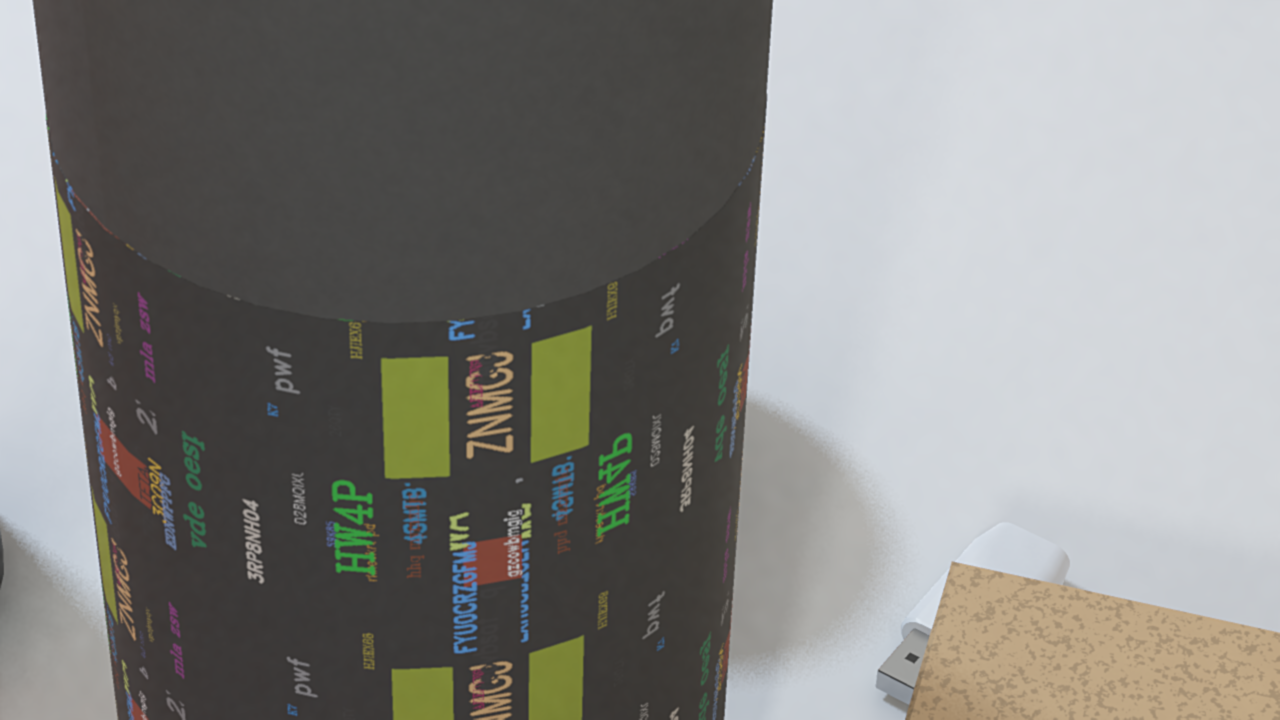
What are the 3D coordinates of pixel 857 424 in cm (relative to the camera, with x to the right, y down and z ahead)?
(3.9, 1.2, 57.6)

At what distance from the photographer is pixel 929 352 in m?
0.59

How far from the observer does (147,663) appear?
41.9 centimetres

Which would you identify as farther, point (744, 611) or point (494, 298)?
point (744, 611)

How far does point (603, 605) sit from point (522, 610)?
1.2cm

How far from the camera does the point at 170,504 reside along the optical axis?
1.282ft

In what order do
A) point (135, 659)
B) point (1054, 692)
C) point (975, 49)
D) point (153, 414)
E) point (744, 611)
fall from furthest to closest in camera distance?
point (975, 49), point (744, 611), point (1054, 692), point (135, 659), point (153, 414)

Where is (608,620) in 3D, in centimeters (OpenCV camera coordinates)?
(-0.4, 3.3, 40.2)

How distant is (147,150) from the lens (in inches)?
13.90

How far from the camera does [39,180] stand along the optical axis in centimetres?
62.2

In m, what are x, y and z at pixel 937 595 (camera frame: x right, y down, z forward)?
(0.050, 0.039, 0.533)

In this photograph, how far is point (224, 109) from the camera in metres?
0.34

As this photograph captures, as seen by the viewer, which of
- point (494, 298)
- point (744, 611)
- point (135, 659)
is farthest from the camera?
point (744, 611)

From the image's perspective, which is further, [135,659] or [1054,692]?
[1054,692]

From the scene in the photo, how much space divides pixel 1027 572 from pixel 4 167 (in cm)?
22.2

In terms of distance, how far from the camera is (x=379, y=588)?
1.267 feet

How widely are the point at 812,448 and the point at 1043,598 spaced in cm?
11.0

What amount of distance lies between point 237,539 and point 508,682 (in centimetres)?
4.0

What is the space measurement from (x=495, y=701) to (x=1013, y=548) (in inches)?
6.40

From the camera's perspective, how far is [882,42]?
0.66 meters

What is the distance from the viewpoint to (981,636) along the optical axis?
46.0cm

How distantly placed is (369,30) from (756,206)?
0.07 m
